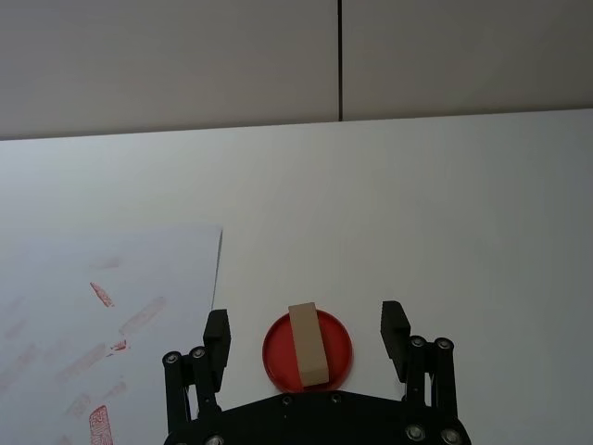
The real width of the stamp is roughly 2 centimeters.
The span of the stamp along its longest direction is 5 centimeters.
Looking through the camera, the stamp is about 24 centimeters away.
